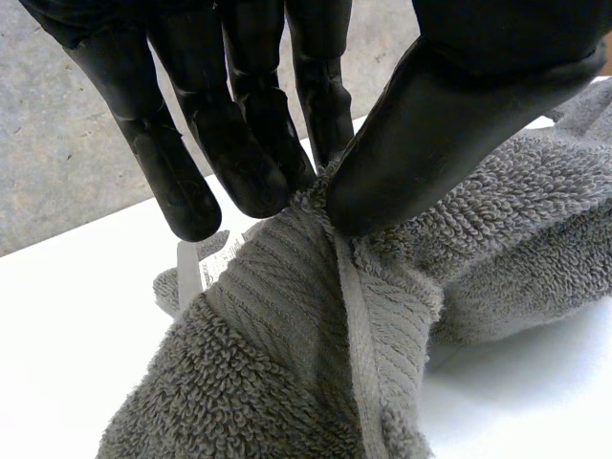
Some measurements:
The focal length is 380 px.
Input: Which has the lower depth value, the point at (x=86, y=243) or the point at (x=63, y=400)?
Options: the point at (x=86, y=243) | the point at (x=63, y=400)
Output: the point at (x=63, y=400)
Input: Distance of the point at (x=22, y=224) from the lens?
Options: 31.7 centimetres | 53.0 centimetres
Output: 53.0 centimetres
Input: How far away from the viewer does the point at (x=23, y=229) sit?
Options: 53.1 centimetres | 26.5 centimetres | 214.0 centimetres | 106.6 centimetres
Output: 53.1 centimetres
Input: Is the point at (x=27, y=431) less than 16 centimetres out from the lens?
Options: No | Yes
Output: No
